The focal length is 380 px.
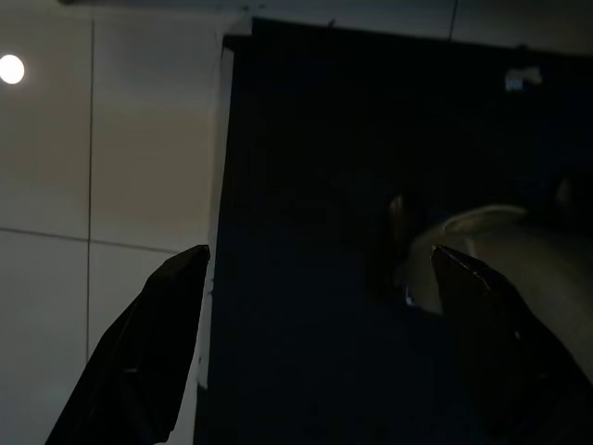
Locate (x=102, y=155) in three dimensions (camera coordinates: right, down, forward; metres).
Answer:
(-0.325, -0.104, 0.610)

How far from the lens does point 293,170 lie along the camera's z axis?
58.7 centimetres

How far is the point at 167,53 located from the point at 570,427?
639mm

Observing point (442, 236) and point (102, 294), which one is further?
point (102, 294)

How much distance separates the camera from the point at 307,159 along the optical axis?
22.95 inches

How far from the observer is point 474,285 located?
8.9 centimetres

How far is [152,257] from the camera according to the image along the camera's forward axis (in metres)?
0.632

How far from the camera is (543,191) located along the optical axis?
0.566 metres

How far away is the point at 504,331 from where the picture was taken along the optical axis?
77 mm

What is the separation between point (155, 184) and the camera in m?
0.612

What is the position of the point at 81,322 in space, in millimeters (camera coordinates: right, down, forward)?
(-391, 183, 662)

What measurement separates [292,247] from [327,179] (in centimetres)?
12.4

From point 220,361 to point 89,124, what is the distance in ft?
1.470

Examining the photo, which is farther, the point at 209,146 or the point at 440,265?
the point at 209,146

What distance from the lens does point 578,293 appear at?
0.158 metres

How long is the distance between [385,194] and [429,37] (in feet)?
0.770

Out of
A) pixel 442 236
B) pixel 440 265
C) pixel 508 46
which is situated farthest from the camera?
pixel 508 46

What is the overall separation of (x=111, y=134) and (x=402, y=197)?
47.4cm

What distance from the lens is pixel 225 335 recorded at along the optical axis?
0.641 m

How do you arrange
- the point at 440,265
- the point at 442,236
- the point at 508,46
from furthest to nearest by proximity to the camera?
the point at 508,46
the point at 442,236
the point at 440,265

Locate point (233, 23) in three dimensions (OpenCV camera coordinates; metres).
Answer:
(-0.101, -0.290, 0.559)

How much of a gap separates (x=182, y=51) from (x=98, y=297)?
1.428 ft
